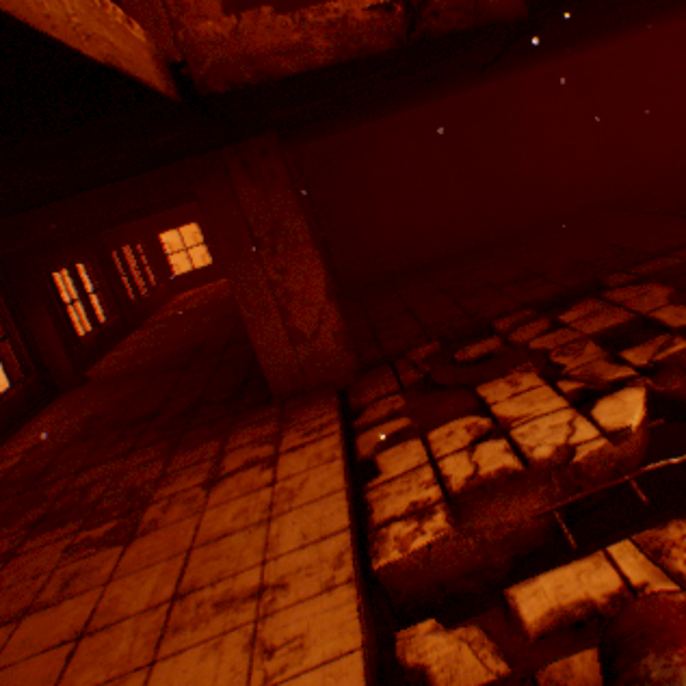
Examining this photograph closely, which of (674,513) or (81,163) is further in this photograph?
(674,513)

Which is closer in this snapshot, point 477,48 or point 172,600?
point 172,600

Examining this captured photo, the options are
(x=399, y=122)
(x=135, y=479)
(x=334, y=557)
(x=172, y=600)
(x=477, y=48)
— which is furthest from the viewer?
(x=399, y=122)

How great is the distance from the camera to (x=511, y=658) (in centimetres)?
318

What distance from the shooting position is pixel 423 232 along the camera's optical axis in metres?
12.2

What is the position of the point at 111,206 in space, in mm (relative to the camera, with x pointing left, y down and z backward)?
(2231, -1388, -7044)

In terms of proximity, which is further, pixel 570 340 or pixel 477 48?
pixel 570 340

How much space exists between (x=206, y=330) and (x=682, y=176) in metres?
9.30

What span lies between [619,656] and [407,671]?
4.39 ft

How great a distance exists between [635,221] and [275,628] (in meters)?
7.95

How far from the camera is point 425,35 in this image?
3.70 metres

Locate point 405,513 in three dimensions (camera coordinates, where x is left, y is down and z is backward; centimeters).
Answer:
(-43, 106, -459)

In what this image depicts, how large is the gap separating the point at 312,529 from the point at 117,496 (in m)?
2.66

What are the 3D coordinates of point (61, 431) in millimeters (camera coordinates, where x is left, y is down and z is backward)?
(3596, 1062, -9902)

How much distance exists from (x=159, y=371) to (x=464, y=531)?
8085 mm

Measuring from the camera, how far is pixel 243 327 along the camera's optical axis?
12.5 metres

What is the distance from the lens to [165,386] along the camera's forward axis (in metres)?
10.3

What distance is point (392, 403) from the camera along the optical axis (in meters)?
6.50

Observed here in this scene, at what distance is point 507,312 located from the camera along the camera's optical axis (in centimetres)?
767

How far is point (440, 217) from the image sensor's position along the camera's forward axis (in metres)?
12.1

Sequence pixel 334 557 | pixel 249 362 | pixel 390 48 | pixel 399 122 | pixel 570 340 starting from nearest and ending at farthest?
pixel 390 48 < pixel 334 557 < pixel 570 340 < pixel 249 362 < pixel 399 122

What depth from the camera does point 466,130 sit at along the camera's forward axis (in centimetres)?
1177

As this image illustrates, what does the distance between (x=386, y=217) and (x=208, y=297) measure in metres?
7.79
